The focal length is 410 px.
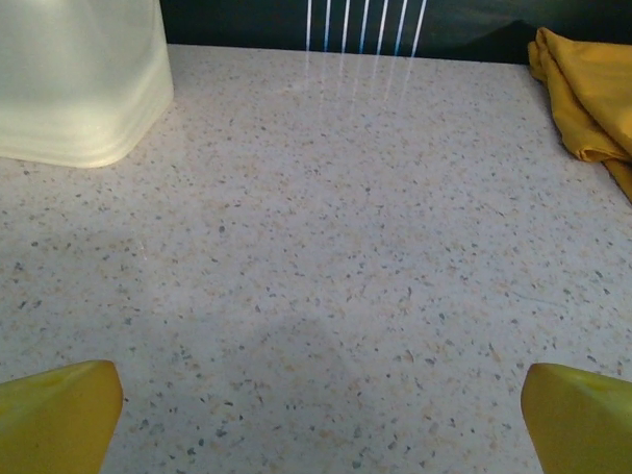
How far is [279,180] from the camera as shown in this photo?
10.27 inches

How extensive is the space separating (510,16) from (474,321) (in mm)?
350

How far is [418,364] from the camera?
0.593 ft

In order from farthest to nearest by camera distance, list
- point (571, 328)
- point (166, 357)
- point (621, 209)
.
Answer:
point (621, 209) > point (571, 328) > point (166, 357)

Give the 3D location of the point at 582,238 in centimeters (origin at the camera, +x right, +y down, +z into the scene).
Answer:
(16.0, 0.1, 24.2)

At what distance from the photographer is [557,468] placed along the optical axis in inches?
3.20

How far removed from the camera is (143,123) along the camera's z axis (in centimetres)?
28.1

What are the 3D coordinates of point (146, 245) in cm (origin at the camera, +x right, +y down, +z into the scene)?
(-9.2, 0.4, 21.8)

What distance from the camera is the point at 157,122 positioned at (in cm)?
29.8

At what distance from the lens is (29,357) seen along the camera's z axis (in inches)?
6.76

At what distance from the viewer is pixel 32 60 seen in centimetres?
20.4

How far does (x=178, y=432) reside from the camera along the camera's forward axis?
0.509ft

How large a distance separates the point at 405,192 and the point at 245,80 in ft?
0.600

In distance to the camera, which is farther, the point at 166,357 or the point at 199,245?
the point at 199,245

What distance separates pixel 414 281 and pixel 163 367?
127mm

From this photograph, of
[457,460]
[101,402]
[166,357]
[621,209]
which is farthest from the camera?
[621,209]

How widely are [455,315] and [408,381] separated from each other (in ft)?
0.146

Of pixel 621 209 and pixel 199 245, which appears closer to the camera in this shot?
pixel 199 245

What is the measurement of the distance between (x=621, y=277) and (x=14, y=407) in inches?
10.55

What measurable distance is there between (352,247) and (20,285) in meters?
0.169

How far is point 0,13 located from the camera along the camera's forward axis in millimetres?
186

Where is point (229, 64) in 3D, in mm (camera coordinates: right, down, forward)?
(-79, -159, 370)

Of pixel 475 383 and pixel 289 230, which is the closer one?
pixel 475 383
